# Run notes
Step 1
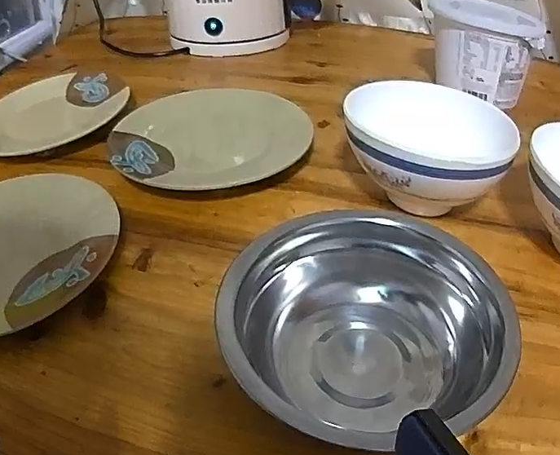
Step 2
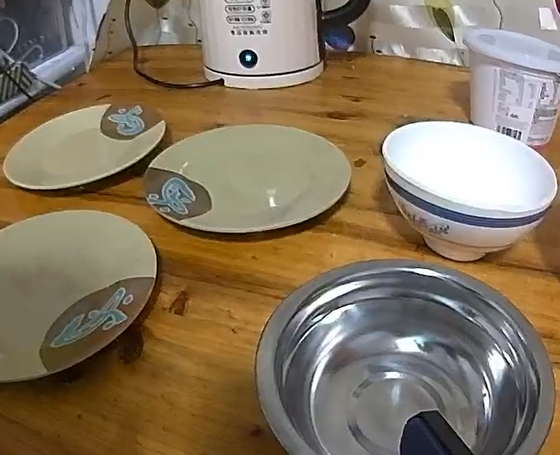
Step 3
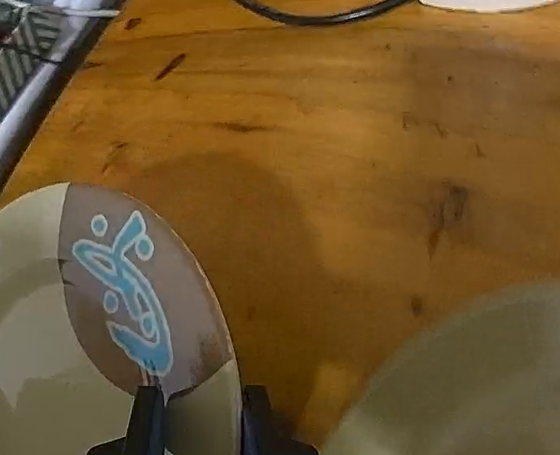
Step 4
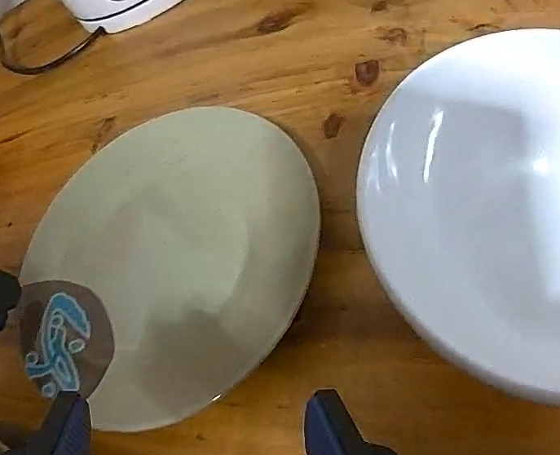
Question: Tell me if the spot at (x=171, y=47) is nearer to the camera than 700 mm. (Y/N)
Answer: Y

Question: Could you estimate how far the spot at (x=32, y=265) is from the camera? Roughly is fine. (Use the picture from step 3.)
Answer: 150 mm.

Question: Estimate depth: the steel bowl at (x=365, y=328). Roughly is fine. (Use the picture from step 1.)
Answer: The camera is 240 mm from the steel bowl at (x=365, y=328).

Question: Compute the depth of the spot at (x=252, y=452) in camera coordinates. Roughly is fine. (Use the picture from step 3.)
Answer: 93 mm, roughly.

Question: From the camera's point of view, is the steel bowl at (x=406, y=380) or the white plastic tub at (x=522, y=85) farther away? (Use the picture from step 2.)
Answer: The white plastic tub, I'd say.

